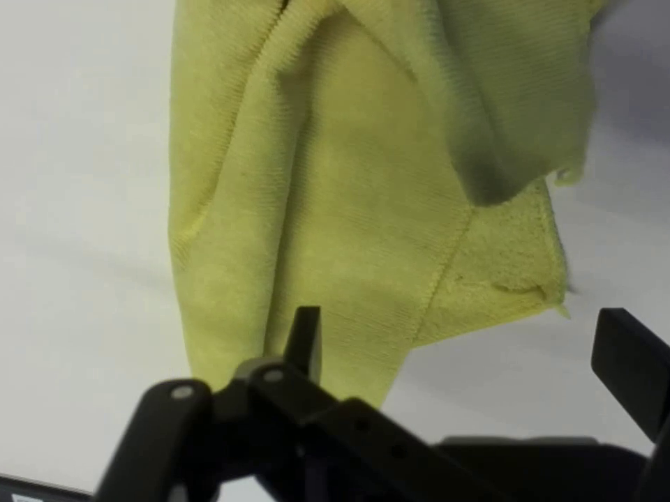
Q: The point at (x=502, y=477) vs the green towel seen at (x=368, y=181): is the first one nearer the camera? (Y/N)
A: Y
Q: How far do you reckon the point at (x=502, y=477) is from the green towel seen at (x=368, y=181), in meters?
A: ~0.142m
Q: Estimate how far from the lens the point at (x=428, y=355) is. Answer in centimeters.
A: ~24.7cm
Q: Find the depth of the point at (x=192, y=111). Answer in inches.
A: ~8.2in
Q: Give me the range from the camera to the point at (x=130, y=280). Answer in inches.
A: ~9.9in
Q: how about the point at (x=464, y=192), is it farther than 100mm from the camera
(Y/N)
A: Y
